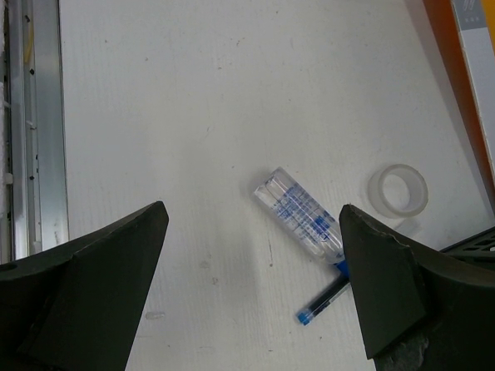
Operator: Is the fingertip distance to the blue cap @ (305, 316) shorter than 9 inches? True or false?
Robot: true
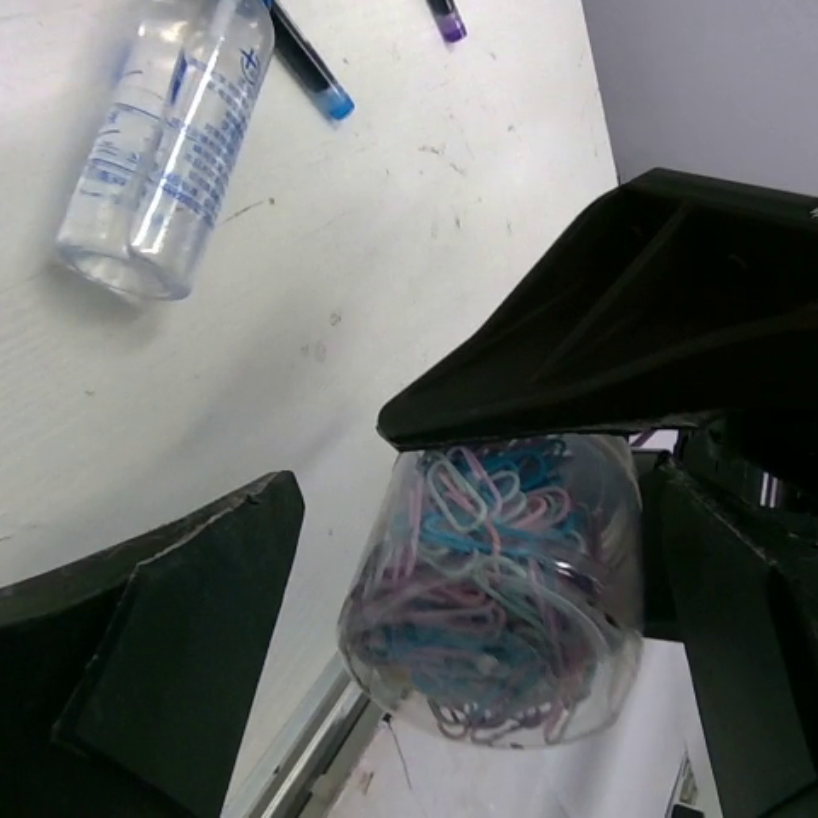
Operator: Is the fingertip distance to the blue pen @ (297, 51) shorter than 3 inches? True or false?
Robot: false
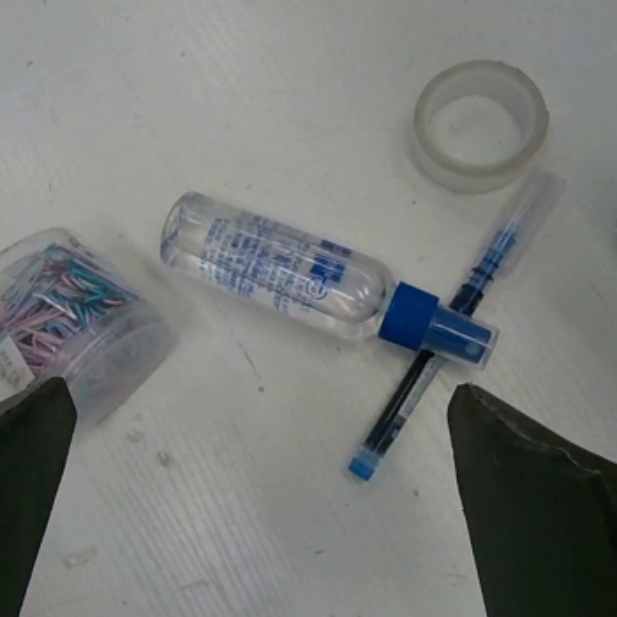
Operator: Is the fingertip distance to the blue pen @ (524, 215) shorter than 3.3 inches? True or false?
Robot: false
